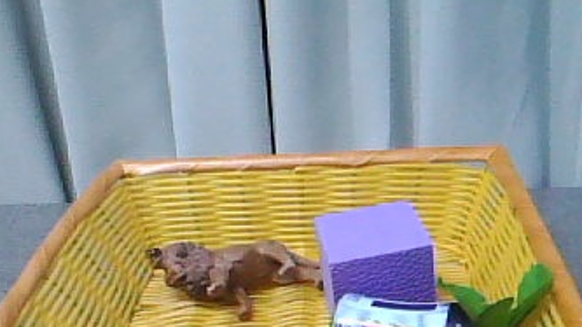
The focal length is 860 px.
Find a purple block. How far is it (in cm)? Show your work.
Location: (376, 247)
Endpoints: (322, 263), (434, 249)
Span in pixels = sqrt((434 - 322)^2 + (263 - 249)^2) = 113 px
Real span ≈ 6.3 cm
Distance from the camera = focal length * real span / span in pixels = 860 * 6.3 / 113 = 47.9 cm
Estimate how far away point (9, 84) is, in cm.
74.0
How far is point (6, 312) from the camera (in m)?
0.46
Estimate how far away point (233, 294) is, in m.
0.55
